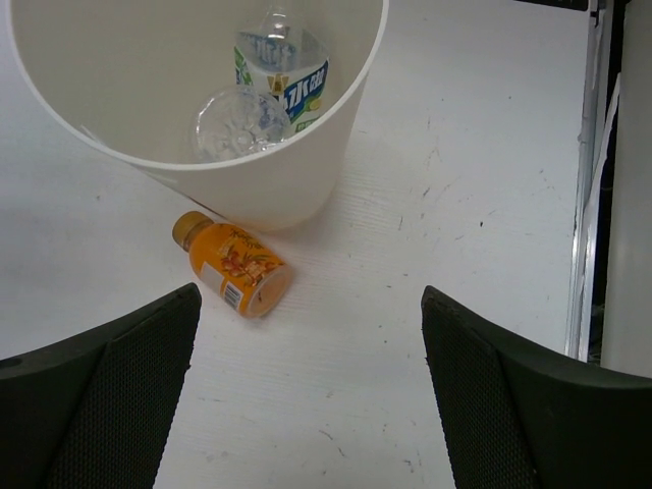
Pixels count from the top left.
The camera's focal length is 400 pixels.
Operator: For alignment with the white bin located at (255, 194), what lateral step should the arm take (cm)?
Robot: 3.9 cm left, more or less.
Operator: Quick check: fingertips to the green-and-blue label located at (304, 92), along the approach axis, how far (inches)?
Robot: 8.1 in from the fingertips.
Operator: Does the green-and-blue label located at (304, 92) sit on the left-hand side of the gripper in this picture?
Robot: Yes
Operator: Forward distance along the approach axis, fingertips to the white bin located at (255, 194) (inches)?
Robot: 4.0 in.
